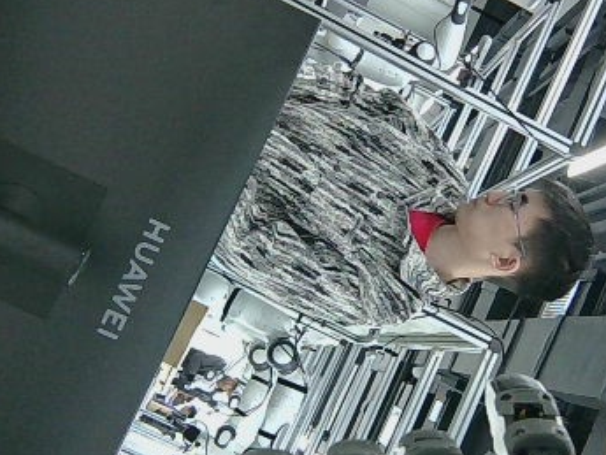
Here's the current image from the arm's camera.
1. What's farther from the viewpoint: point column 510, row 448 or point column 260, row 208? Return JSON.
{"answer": "point column 260, row 208"}
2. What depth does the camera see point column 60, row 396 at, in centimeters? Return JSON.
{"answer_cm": 70}
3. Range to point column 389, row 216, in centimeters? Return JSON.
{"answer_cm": 175}
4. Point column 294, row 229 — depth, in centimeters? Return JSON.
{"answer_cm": 176}
